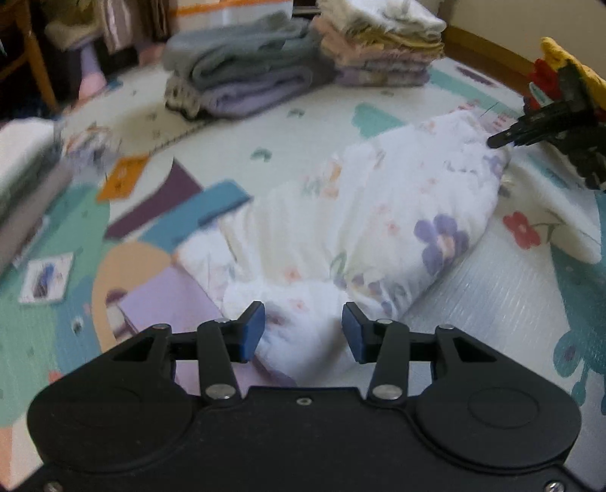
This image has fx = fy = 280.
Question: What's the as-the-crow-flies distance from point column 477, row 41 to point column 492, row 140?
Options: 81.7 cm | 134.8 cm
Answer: 134.8 cm

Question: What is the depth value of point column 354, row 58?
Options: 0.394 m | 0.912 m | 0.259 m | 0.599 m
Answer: 0.394 m

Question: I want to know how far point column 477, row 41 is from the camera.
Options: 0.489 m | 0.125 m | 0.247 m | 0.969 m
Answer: 0.969 m

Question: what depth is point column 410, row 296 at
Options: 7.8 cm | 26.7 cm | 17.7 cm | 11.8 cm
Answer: 17.7 cm

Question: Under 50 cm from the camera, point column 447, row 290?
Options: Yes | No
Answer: Yes

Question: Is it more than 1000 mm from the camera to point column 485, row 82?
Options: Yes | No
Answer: No

